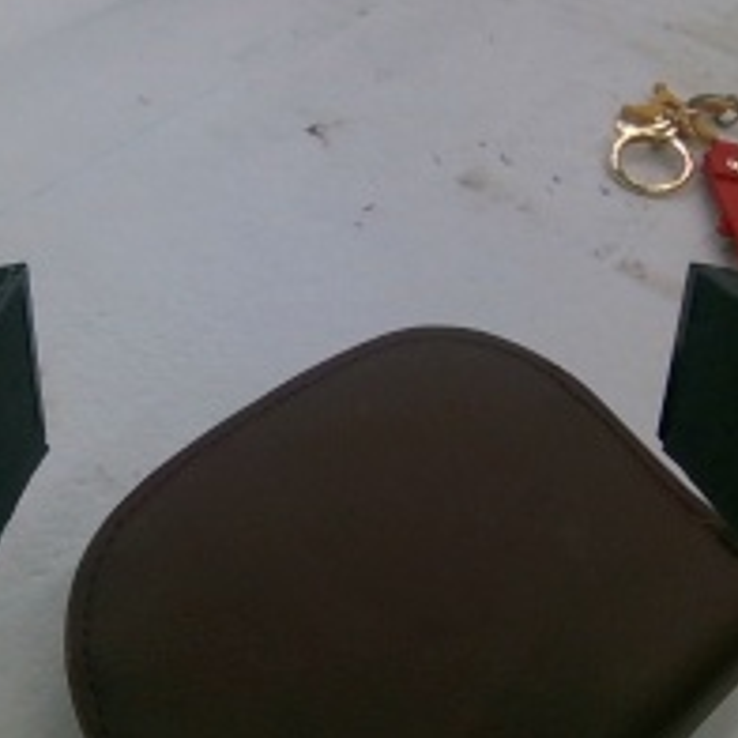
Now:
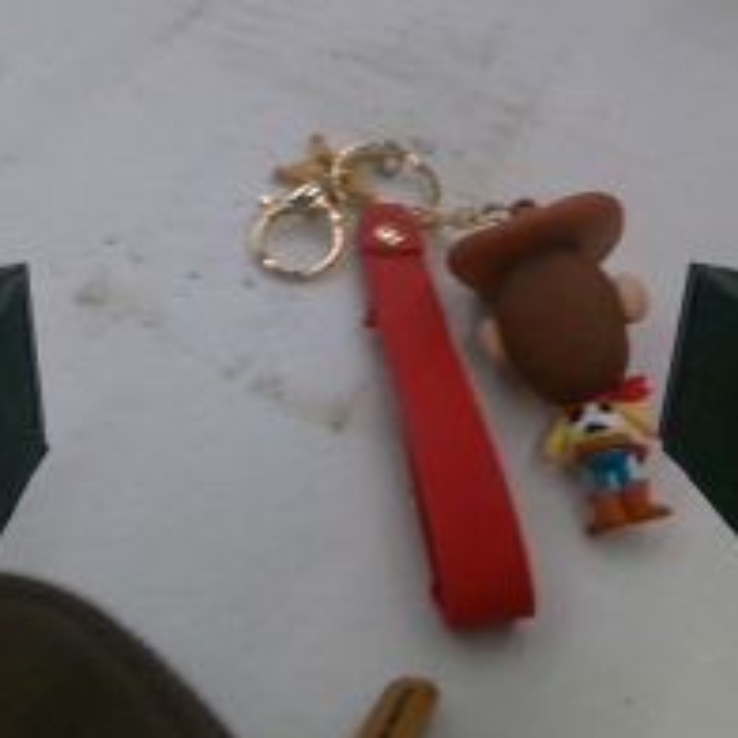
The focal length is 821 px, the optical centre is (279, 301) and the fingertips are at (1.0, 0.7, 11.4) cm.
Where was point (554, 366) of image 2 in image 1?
out of view
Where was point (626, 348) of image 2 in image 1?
out of view
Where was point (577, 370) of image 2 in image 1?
out of view
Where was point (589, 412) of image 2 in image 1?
out of view
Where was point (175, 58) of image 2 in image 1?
[520, 13]
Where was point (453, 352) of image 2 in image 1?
out of view
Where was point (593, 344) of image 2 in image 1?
out of view
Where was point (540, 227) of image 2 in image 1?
out of view
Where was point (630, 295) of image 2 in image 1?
out of view
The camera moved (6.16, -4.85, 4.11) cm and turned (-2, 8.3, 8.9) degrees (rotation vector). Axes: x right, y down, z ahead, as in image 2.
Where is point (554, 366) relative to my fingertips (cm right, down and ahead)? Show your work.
Same point in image 1: out of view, so can't triangulate
Estimated depth ≈ 17.0 cm
Right of the camera = (x - centre x) × depth / focal length = (554 - 279) × 17.0 / 821 = 5.7 cm
Down from the camera = (y - centre y) × depth / focal length = (366 - 301) × 17.0 / 821 = 1.3 cm
From the fingertips = (right, down, depth) - fingertips = (5.7, 1.3, 17.0) - (1.0, 0.7, 11.4) = (4.7, 0.6, 5.6) cm
Between the fingers? no
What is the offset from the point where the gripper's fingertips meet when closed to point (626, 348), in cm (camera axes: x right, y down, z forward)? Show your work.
Same point in image 1: out of view, so can't triangulate
Estimated depth ≈ 17.1 cm
Right of the camera = (x - centre x) × depth / focal length = (626 - 279) × 17.1 / 821 = 7.2 cm
Down from the camera = (y - centre y) × depth / focal length = (348 - 301) × 17.1 / 821 = 1.0 cm
From the fingertips = (right, down, depth) - fingertips = (7.2, 1.0, 17.1) - (1.0, 0.7, 11.4) = (6.2, 0.3, 5.7) cm
Between the fingers? no
